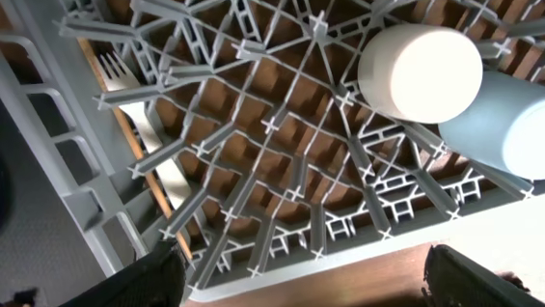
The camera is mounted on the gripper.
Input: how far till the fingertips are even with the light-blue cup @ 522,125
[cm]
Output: 11 centimetres
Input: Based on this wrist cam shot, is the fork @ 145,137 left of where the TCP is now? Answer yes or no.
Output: yes
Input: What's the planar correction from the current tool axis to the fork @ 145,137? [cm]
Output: left by 15 centimetres, then down by 4 centimetres
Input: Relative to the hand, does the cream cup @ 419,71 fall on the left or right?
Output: right
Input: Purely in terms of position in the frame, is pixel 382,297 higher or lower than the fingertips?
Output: lower
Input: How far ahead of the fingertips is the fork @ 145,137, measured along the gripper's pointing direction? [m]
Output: 0.20 metres
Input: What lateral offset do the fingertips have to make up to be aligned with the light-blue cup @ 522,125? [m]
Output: right by 0.14 metres
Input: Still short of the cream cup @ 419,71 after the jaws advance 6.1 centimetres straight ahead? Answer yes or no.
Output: yes
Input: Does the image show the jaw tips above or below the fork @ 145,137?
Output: below
